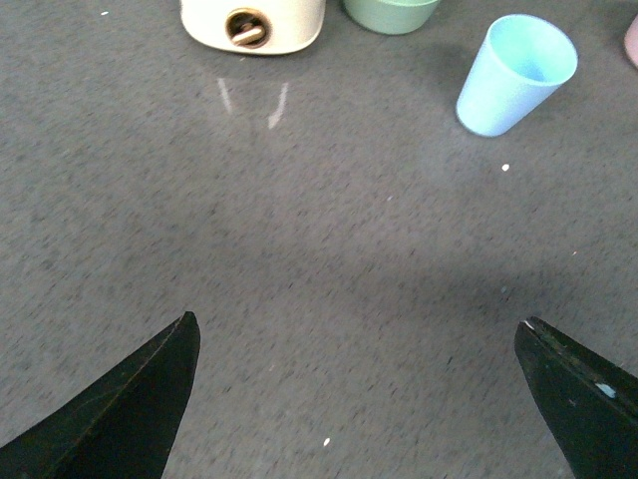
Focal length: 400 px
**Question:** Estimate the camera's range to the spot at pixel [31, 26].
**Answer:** 359 mm

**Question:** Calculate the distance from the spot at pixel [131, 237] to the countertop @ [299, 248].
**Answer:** 126 mm

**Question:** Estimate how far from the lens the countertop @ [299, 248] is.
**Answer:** 309 mm

